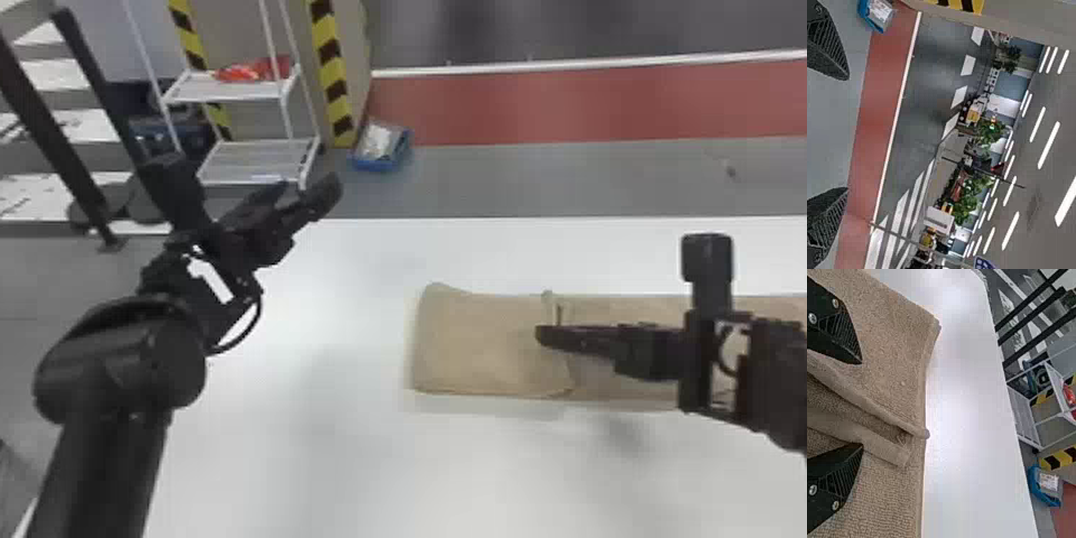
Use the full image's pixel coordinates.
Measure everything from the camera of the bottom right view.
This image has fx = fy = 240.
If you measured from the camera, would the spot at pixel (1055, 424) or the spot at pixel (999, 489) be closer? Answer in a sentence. The spot at pixel (999, 489) is closest.
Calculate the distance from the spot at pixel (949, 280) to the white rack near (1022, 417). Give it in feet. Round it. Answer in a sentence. It's about 6 ft.
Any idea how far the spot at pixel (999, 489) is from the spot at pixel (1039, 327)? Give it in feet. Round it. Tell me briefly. Just about 18 ft.
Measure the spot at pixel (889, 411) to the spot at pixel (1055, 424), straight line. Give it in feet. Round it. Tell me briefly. roughly 7 ft
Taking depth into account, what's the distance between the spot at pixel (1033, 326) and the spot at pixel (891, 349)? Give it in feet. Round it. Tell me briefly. Somewhere around 16 ft.
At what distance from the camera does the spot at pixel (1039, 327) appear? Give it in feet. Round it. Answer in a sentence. The camera is 16 ft from the spot at pixel (1039, 327).
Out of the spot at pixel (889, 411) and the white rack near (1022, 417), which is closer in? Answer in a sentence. It's the spot at pixel (889, 411).
